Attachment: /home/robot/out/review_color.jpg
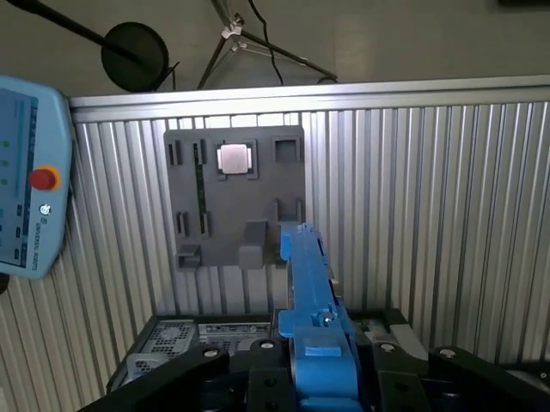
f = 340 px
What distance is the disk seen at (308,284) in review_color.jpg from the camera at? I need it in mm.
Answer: 169 mm.
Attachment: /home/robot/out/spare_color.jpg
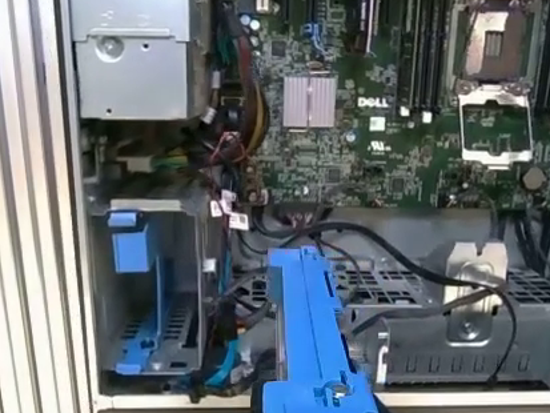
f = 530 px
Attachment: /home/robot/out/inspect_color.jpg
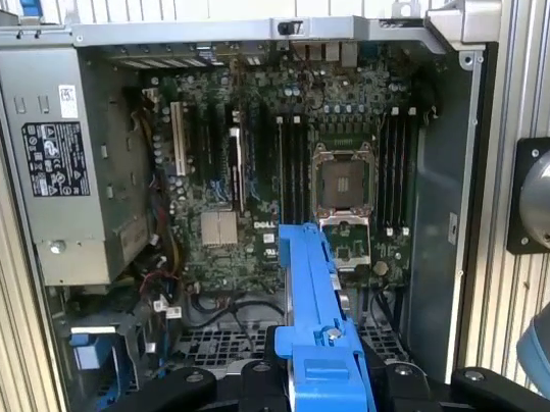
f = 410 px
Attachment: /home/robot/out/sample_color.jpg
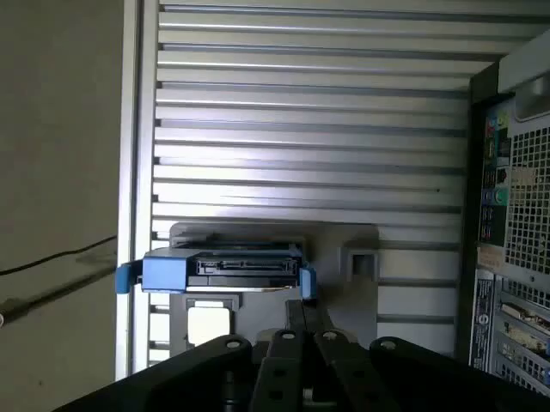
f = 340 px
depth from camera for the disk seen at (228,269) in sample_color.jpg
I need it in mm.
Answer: 207 mm.
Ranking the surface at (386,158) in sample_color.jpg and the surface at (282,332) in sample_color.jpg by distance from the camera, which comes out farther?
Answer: The surface at (386,158) in sample_color.jpg.
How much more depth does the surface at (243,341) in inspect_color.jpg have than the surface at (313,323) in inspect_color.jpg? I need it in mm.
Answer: 403 mm.
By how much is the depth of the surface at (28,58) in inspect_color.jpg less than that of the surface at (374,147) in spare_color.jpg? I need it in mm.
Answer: 149 mm.
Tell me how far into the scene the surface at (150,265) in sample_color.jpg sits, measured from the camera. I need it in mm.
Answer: 203 mm.
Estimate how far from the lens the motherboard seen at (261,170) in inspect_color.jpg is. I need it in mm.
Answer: 501 mm.
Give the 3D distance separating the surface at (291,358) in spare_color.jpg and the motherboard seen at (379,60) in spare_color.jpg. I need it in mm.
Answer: 369 mm.
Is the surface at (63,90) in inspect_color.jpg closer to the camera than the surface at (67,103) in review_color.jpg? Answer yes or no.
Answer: Yes.
